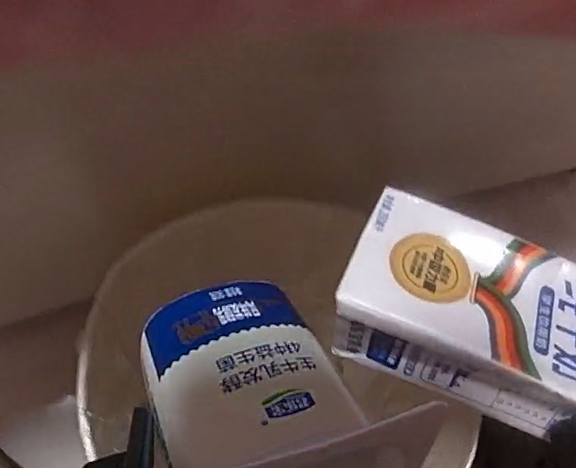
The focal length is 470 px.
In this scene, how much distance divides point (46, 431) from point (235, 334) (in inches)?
18.63

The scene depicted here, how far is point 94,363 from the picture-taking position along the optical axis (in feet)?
0.77

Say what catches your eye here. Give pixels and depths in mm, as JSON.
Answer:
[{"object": "cup", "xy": [231, 391], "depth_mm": 90}]

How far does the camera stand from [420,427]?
3.48 inches

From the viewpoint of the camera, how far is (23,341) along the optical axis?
46.7 centimetres

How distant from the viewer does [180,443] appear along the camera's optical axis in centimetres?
8.5

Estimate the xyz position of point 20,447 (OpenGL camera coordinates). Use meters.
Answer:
(-0.301, -0.243, -0.432)

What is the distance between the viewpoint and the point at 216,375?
0.310 ft

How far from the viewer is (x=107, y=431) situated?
0.761 feet

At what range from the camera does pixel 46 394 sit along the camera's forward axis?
0.46 metres

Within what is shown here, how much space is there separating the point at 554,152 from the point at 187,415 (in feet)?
2.07

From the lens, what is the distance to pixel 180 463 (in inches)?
3.26

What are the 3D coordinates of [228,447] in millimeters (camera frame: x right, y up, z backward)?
(-10, -40, -80)
